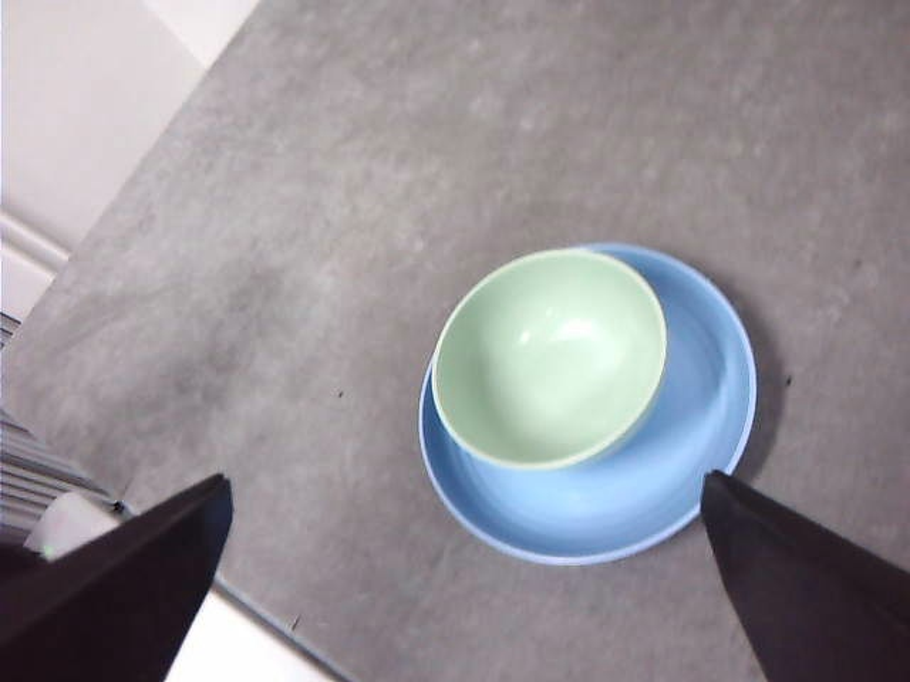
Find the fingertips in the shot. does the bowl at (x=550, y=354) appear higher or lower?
higher
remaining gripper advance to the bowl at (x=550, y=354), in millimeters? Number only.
279
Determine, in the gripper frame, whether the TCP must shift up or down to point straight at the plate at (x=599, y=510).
down
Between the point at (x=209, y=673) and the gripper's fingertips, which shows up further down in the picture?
the point at (x=209, y=673)
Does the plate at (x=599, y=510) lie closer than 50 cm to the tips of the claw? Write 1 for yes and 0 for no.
1
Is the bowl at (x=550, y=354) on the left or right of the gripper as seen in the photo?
right
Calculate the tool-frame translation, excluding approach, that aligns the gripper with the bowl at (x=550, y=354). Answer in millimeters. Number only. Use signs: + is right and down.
[55, 87]
